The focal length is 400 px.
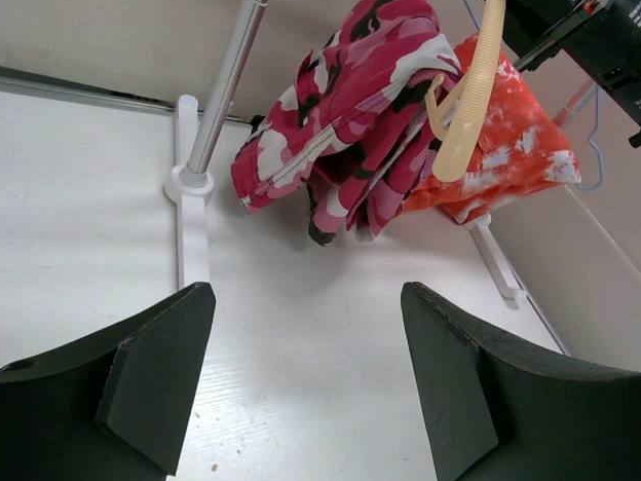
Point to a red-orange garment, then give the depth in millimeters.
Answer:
[514,147], 570 millimeters

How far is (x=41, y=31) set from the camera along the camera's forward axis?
0.52 m

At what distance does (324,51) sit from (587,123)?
1.645 feet

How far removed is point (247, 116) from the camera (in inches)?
27.99

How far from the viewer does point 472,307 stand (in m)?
0.62

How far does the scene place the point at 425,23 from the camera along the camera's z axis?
0.35 metres

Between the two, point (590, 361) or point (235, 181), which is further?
point (590, 361)

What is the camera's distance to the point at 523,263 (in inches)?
30.00

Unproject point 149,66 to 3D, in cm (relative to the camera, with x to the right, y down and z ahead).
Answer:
(-25.4, -25.8, 59.5)

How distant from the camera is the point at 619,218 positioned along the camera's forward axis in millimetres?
628

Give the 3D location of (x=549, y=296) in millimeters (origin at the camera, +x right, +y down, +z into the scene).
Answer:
(412, 101, 718)

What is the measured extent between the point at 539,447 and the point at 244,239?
479 mm

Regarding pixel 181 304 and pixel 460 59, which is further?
pixel 460 59

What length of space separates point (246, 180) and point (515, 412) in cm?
45.7

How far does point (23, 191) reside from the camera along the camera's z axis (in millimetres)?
433

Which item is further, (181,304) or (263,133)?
(263,133)

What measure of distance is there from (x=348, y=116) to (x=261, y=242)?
0.22 m

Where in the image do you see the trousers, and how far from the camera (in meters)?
(349,107), 0.369 meters

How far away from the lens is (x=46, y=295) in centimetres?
37.6
